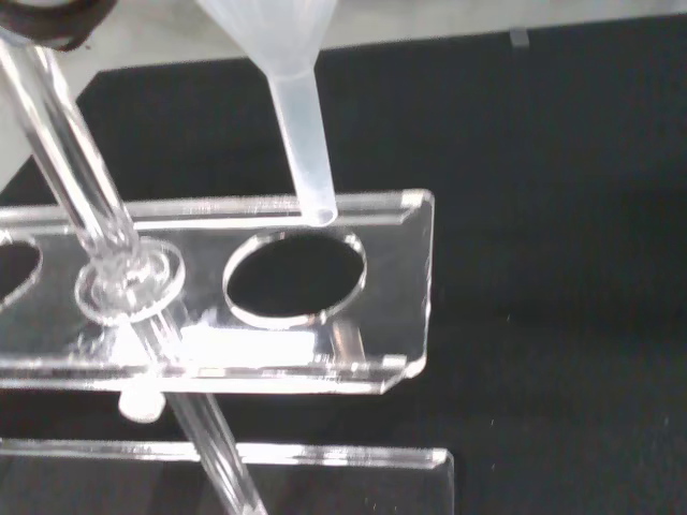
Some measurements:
- sensor-to-pixel (x=193, y=207) distance: 23 cm
- deeper object, the funnel stand at (x=214, y=322) vs pixel (x=631, y=214): Pixel (x=631, y=214)
- pixel (x=575, y=273) depth (from camera): 45 cm
- pixel (x=366, y=483) camera range: 35 cm
- depth margin pixel (x=22, y=155) over pixel (x=82, y=193): 48 cm
- pixel (x=82, y=193) to the funnel stand at (x=214, y=322) dist: 5 cm
- pixel (x=98, y=273) camera range: 22 cm
